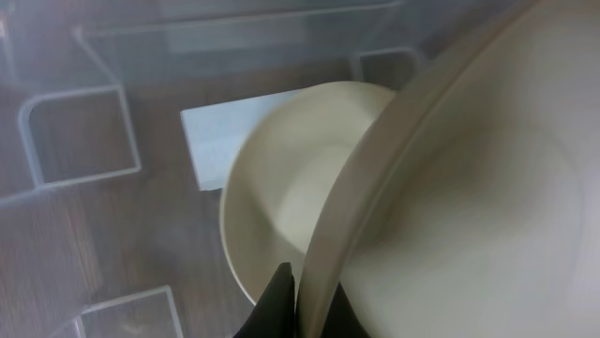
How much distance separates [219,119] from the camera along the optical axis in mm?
269

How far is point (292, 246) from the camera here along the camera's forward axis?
0.276 meters

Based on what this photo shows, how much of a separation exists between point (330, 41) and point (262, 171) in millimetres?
144

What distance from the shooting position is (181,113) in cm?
26.2

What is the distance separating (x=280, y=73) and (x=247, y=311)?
0.221m

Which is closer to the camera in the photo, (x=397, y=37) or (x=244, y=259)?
(x=244, y=259)

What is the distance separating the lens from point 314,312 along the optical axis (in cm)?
6.6

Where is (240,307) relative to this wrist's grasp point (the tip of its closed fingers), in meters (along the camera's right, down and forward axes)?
(-0.052, 0.093, 0.182)

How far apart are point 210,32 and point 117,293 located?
23.7 centimetres

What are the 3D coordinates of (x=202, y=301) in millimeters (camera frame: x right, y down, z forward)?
(-84, 119, 269)

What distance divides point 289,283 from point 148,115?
0.745ft

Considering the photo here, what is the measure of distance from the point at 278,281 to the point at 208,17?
0.843ft

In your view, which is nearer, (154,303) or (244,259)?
(244,259)

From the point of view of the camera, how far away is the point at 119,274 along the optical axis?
9.95 inches

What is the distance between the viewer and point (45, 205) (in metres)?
0.239

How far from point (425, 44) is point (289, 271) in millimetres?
312

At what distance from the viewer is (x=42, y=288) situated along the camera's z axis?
0.240 m

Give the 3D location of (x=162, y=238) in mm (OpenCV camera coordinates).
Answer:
(-116, 60, 260)

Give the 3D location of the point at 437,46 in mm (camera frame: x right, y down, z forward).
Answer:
(149, -129, 321)

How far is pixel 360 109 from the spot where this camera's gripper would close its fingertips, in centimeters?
19.0

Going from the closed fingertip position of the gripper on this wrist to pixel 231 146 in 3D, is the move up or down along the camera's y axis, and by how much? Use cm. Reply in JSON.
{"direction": "up", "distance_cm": 5.4}

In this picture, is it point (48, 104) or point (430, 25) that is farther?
point (430, 25)

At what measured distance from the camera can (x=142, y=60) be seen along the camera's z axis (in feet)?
0.833

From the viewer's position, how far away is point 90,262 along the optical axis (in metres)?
0.248

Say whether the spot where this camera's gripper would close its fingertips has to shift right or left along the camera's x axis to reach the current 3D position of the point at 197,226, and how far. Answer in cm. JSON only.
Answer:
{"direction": "left", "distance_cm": 8.8}
